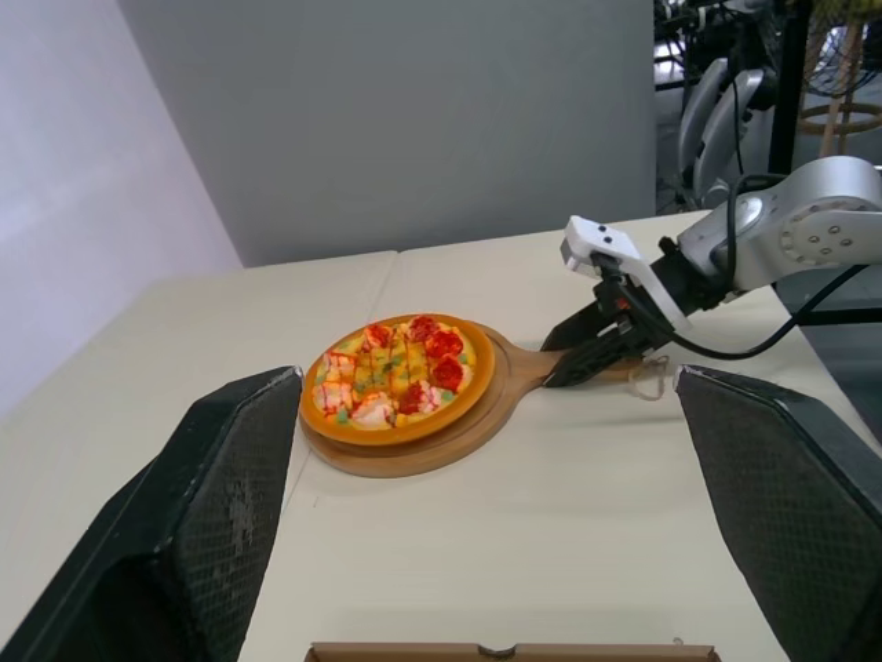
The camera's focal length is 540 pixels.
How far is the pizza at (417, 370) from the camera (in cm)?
45.4
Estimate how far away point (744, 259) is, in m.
0.355
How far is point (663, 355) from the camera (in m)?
0.438
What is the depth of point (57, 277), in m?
0.699
